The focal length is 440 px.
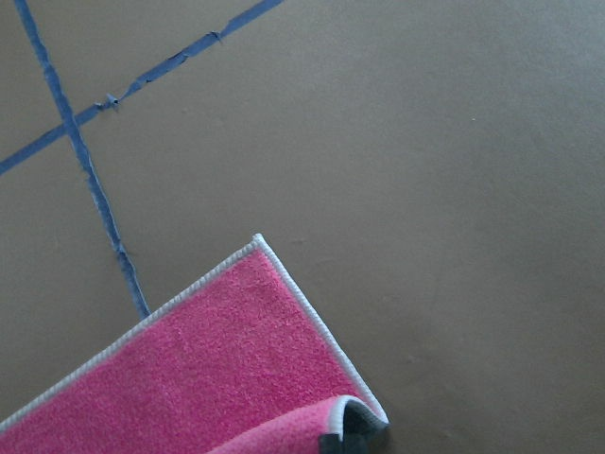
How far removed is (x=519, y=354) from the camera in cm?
23.3

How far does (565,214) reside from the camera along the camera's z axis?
246 mm

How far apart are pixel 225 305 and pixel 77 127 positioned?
0.18m

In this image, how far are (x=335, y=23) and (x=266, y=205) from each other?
0.455ft

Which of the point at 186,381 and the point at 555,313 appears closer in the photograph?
the point at 555,313

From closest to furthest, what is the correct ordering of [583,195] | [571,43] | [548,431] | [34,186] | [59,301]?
[548,431] < [583,195] < [571,43] < [59,301] < [34,186]

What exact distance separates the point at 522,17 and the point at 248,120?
7.48 inches

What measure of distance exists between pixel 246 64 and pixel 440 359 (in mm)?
231

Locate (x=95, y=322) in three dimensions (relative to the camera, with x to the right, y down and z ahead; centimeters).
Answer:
(-13.5, 6.2, 28.2)

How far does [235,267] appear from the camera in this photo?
0.888 ft

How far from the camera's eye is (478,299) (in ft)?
0.80

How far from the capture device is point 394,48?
29.2 centimetres

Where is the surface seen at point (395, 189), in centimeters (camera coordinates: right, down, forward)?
(5.6, -2.2, 26.8)

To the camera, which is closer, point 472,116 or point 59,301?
point 472,116

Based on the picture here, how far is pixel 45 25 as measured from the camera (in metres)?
0.36

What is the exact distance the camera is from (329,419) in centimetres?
18.4

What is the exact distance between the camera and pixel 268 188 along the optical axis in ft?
0.93

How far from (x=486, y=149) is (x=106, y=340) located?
26.4 cm

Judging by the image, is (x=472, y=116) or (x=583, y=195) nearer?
(x=583, y=195)

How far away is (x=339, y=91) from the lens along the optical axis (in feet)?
0.96

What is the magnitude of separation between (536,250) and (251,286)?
165 millimetres

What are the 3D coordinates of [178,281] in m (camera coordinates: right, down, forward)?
(-0.080, 0.036, 0.278)

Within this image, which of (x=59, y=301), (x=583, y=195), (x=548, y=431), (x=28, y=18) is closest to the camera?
(x=548, y=431)
